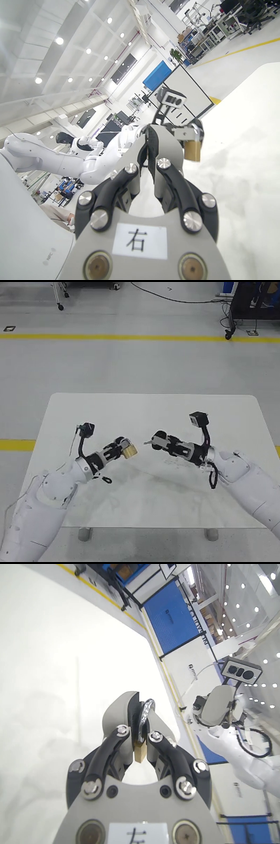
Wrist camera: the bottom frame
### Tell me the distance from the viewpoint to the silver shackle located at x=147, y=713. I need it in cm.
About 10.9 centimetres.

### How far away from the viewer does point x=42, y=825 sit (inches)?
About 6.0 inches.

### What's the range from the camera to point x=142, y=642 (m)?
About 0.652 metres.

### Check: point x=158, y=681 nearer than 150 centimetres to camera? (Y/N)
Y.

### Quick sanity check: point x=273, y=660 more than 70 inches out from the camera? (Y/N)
Y.

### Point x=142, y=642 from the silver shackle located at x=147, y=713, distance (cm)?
About 63.4 centimetres.

